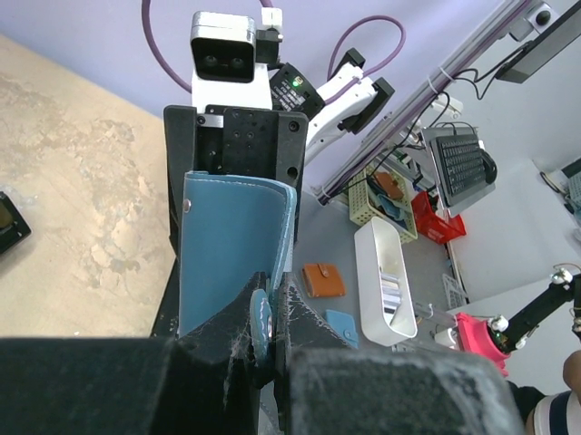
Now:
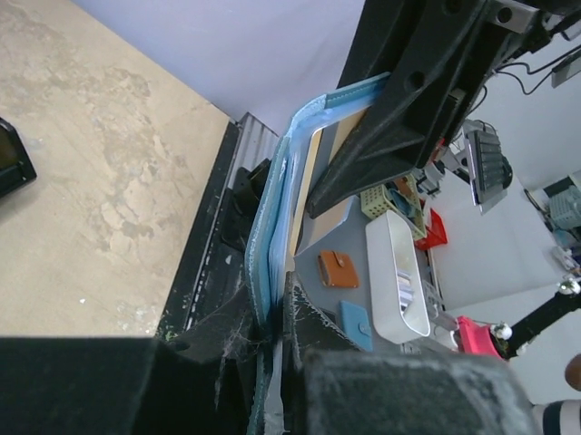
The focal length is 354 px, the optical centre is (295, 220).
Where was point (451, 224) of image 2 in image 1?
[470, 214]
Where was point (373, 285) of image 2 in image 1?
[361, 291]
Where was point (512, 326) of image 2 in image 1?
[509, 319]
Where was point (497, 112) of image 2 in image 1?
[500, 98]
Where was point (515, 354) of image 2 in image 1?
[514, 348]
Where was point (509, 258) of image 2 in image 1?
[530, 245]
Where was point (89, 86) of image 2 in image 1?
[77, 141]
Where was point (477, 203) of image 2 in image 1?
[446, 206]
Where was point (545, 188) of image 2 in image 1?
[563, 169]
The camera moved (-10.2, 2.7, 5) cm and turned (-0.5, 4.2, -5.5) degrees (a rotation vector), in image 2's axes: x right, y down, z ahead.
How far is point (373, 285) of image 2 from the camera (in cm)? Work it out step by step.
Same point in image 1: (361, 291)
Lens distortion: small
Corrected for the turn = (361, 291) rotated by (0.5, -4.2, 5.5) degrees = (328, 292)
Disparity in x = 328 - 373 = -45 px
Pixels from centre = 328 - 295 = 33 px
Depth = (focal length * move right - pixels from centre * move ahead) / disparity = (354 * (-10.2) - 33 * 5) / (-45) = (-3610.8 - 165) / (-45) = -3775.8 / (-45) = 83.9 cm
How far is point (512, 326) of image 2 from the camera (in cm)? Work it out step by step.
Same point in image 1: (509, 319)
Lens distortion: small
Corrected for the turn = (509, 319) rotated by (0.5, -4.2, 5.5) degrees = (465, 330)
Disparity in x = 465 - 512 = -47 px
Pixels from centre = 465 - 295 = 170 px
Depth = (focal length * move right - pixels from centre * move ahead) / disparity = (354 * (-10.2) - 170 * 5) / (-47) = (-3610.8 - 850) / (-47) = -4460.8 / (-47) = 94.9 cm
